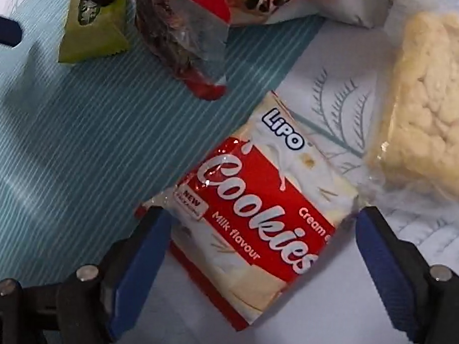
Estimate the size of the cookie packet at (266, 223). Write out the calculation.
Physical span ~ 6.4 cm
Endpoints: (205, 156), (308, 270)
Apparent span = sqrt((308 - 205)**2 + (270 - 156)**2) = 154 px
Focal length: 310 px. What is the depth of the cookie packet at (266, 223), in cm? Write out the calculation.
Depth = focal length * physical span / apparent span = 310 * 6.4 / 154 = 12.9 cm
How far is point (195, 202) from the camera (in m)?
0.123
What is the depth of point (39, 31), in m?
0.176
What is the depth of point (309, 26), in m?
0.159
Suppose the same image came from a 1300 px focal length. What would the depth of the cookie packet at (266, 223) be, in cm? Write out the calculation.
Depth = focal length * physical span / apparent span = 1300 * 6.4 / 154 = 54.0 cm
